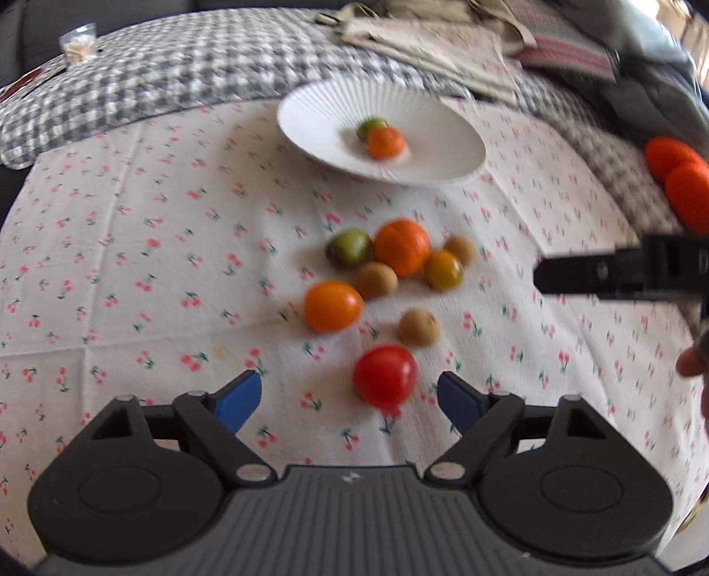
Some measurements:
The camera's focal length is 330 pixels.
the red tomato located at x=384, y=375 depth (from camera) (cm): 18.2
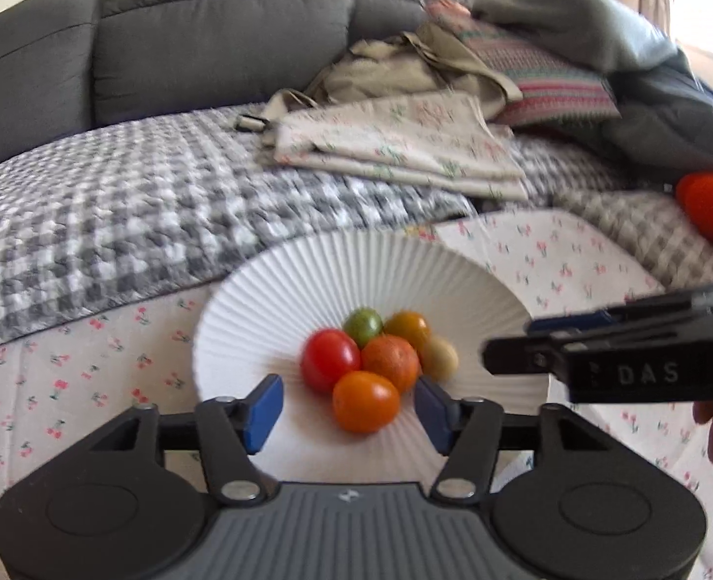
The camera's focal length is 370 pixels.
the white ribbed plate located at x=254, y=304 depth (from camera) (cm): 23.9
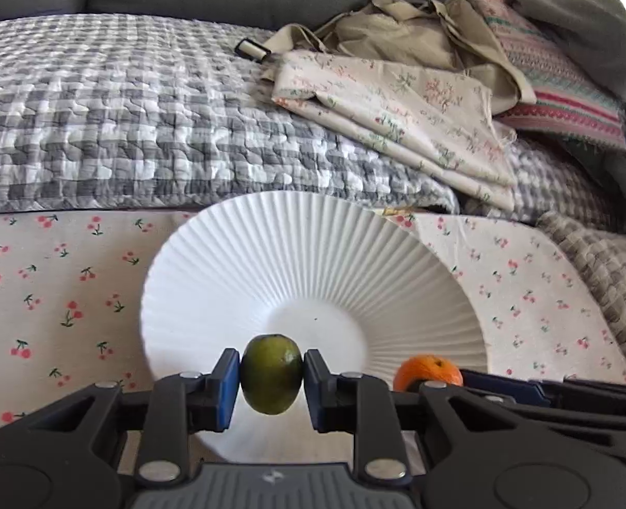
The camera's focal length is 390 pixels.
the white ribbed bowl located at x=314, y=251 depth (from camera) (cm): 27.9
